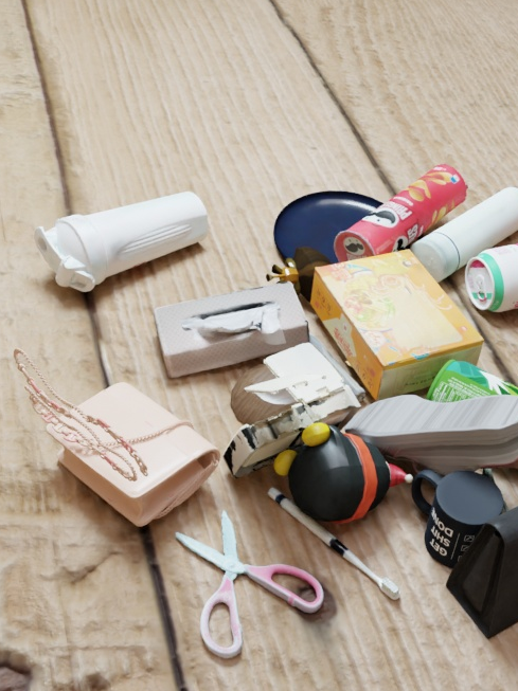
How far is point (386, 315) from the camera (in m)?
1.20
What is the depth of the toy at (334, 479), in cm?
104.0
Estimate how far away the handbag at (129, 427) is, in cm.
99.4
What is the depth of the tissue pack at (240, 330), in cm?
120.0
